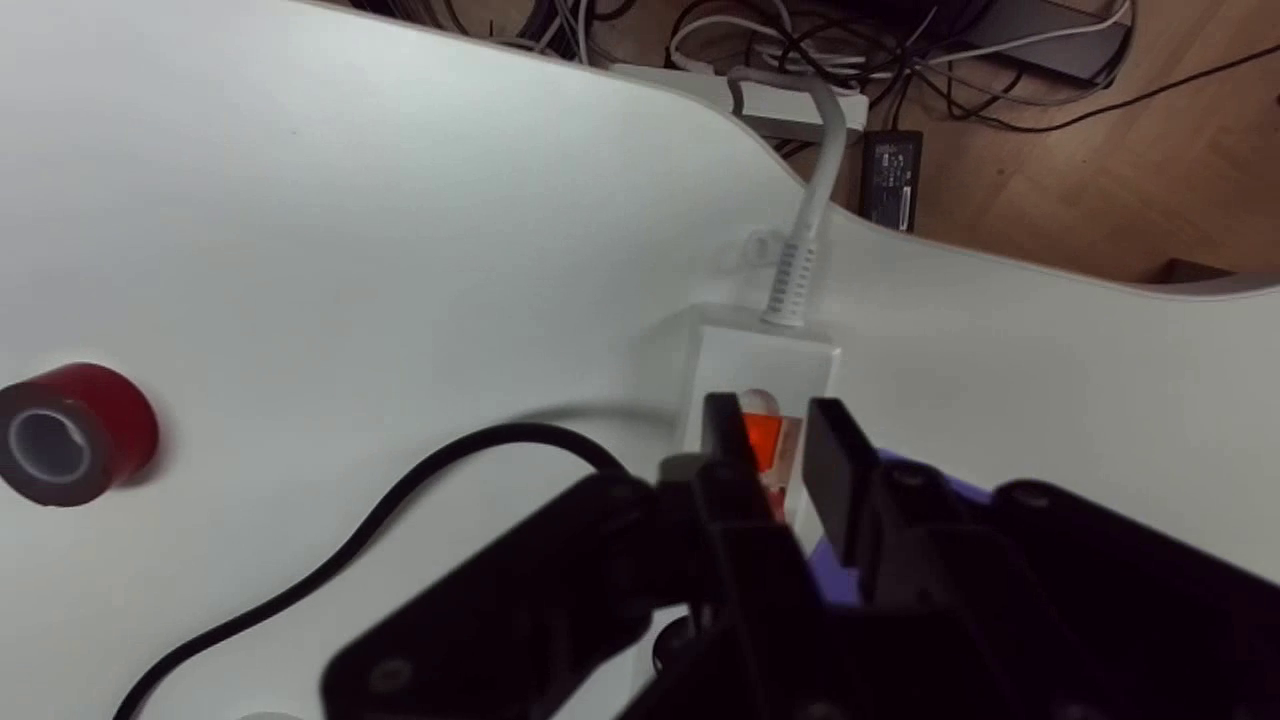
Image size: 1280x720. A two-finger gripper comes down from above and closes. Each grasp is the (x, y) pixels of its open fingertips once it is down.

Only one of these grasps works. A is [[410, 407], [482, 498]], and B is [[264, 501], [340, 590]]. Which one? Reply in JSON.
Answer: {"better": "A", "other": "misses"}

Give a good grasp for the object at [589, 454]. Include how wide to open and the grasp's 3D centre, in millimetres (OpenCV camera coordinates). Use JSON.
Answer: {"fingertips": [[435, 416], [471, 483]], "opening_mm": 32, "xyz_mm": [-78, 35, 299]}

